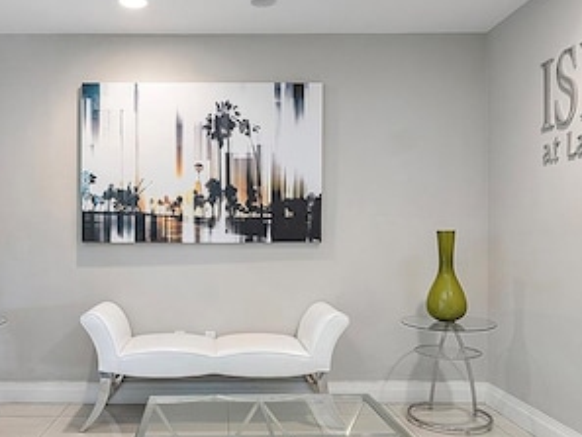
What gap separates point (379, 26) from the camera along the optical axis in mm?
4119

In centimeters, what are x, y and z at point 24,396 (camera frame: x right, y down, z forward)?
(-182, 122, 388)

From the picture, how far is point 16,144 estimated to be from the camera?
156 inches

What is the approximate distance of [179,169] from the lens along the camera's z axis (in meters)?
4.03

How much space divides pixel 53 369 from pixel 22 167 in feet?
4.58

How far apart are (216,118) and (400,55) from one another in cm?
134

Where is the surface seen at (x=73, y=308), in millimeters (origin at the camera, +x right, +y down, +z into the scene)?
(-1495, 619, 3965)

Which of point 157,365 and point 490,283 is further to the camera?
point 490,283

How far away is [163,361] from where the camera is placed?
3.38 m

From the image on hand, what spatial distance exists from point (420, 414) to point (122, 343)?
193 cm

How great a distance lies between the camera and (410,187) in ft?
14.0

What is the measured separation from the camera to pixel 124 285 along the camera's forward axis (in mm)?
4006

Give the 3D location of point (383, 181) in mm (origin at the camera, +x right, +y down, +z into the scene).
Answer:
(609, -249, 4250)

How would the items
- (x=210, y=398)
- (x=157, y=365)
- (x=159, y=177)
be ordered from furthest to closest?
(x=159, y=177) → (x=157, y=365) → (x=210, y=398)

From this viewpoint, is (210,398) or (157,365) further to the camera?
(157,365)

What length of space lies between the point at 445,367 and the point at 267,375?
1.41 meters

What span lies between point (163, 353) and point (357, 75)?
2282 millimetres

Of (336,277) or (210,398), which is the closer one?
(210,398)

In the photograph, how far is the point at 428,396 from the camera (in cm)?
423

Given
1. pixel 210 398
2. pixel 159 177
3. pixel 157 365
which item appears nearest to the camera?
pixel 210 398

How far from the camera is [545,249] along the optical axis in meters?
3.57

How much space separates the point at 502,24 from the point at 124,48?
248cm

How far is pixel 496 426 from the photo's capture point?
3.74 meters
